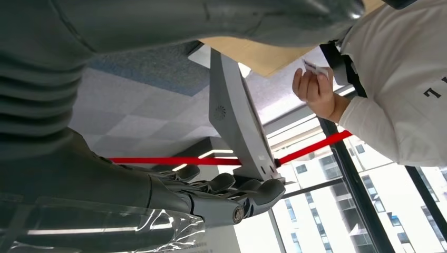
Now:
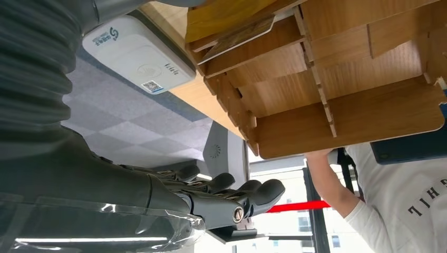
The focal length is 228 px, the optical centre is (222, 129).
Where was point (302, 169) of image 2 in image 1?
[316, 117]
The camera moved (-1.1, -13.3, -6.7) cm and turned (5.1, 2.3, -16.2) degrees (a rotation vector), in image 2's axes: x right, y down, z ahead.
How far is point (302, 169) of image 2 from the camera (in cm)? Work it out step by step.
In image 1: (316, 117)
Lens distortion: small
Without the rotation = (316, 117) rotated by (-5.1, -2.3, 16.2) degrees = (303, 162)
Parallax in y = 162 − 169 = -7 px, too small to triangulate
Depth ≈ 377.0 cm
